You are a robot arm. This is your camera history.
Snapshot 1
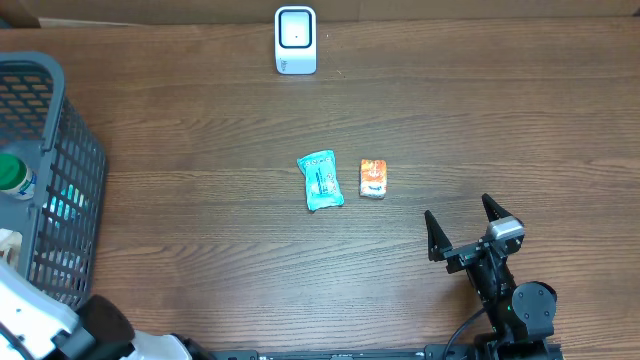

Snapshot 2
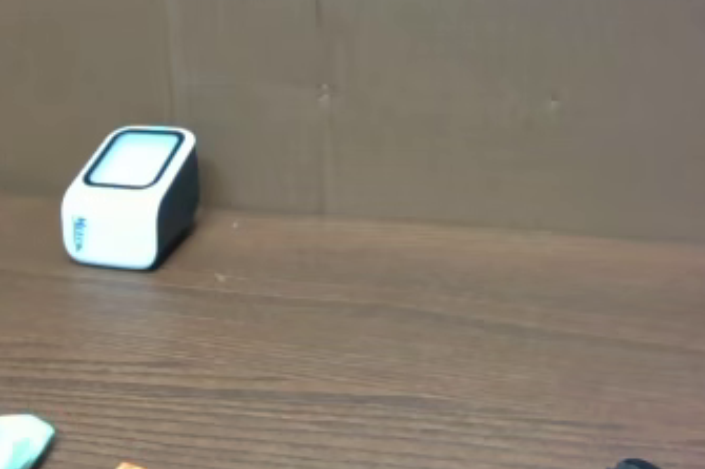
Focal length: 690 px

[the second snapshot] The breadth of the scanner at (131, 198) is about 11.8 cm.
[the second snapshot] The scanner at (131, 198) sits 55.2 cm from the camera.
